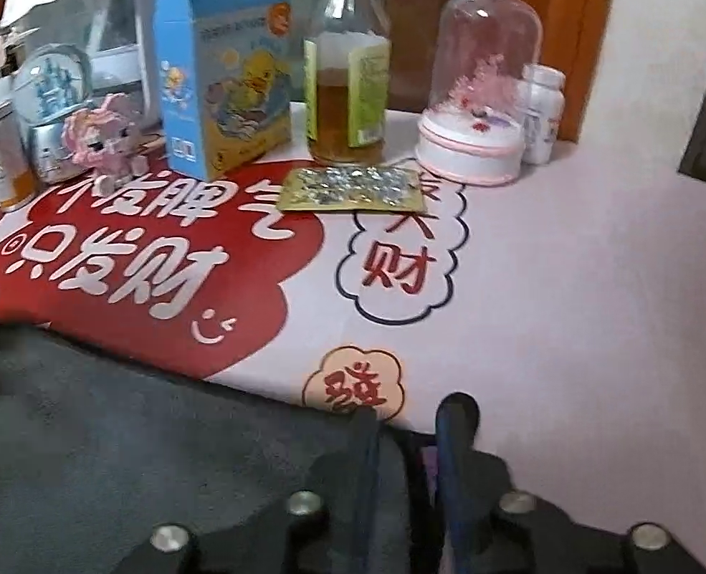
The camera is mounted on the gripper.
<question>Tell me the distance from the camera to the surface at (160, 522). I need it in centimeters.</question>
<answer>about 15.2 cm</answer>
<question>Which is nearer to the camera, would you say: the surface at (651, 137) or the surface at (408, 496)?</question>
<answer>the surface at (408, 496)</answer>
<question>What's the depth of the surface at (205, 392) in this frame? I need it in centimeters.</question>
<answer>about 20.7 cm</answer>
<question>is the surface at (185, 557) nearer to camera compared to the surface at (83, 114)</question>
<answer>yes</answer>
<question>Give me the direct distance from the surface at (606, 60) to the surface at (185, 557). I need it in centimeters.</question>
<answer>about 58.3 cm</answer>
